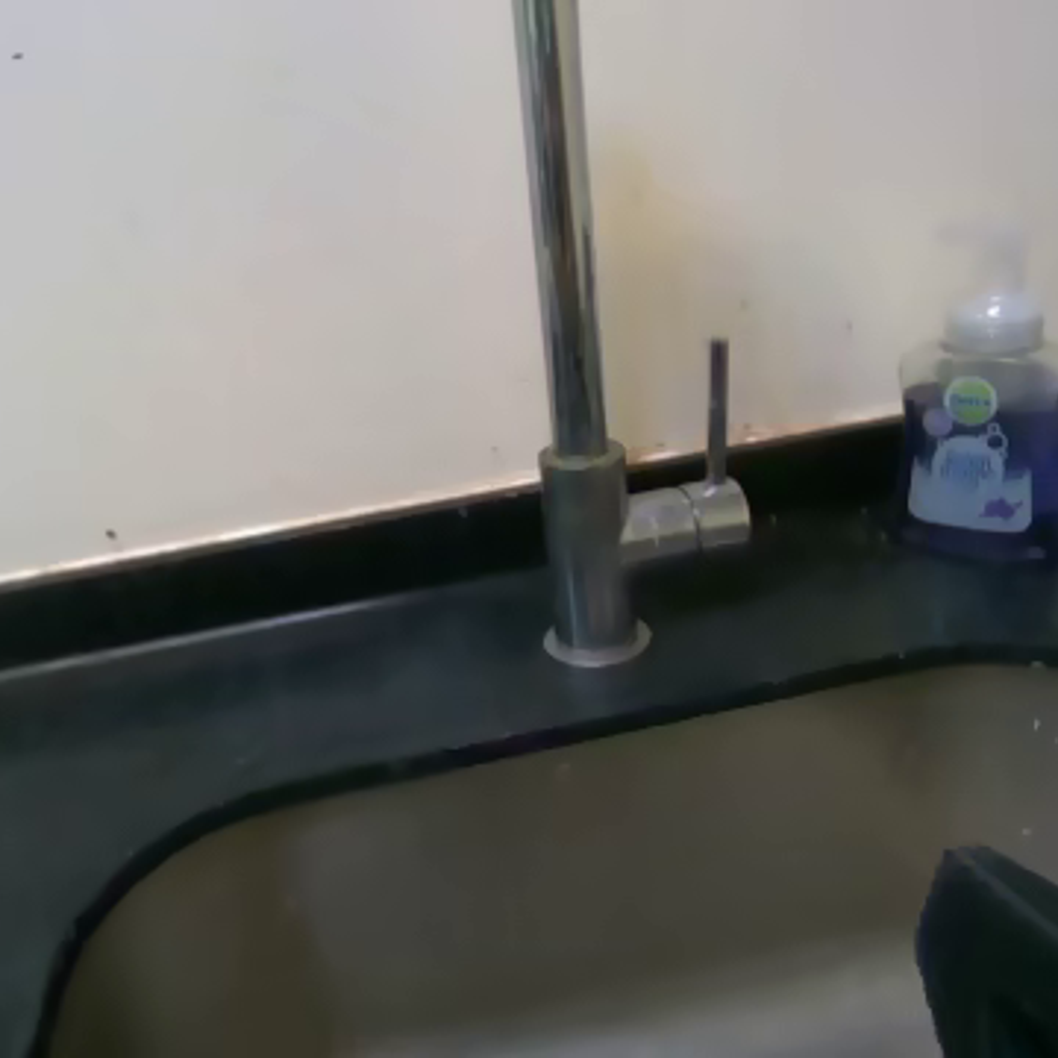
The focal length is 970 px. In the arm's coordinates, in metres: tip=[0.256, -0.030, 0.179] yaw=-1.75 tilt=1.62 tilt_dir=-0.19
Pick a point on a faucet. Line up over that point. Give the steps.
Faucet: at (612, 530)
Spot straight below the gripper: below the picture
Offset right in the picture: about 0.044 m
Offset up in the picture: about 0.312 m
Picture right, in the arm's axes = (cos(yaw), sin(yaw)) = (cos(-1.75), sin(-1.75)) = (-0.178, -0.984)
Picture up, in the arm's axes = (-sin(yaw), cos(yaw)) = (0.984, -0.178)
Move = offset right * picture right + offset up * picture up = 0.044 * (-0.178, -0.984) + 0.312 * (0.984, -0.178) = (0.299, -0.099) m
Target = tip + move = (0.256, -0.030) + (0.299, -0.099) = (0.555, -0.129) m
Distance to move = sqrt(0.299^2 + (-0.099)^2) = 0.315 m
Lined up already (within 0.02 m)? 0.315 >= 0.02, so no
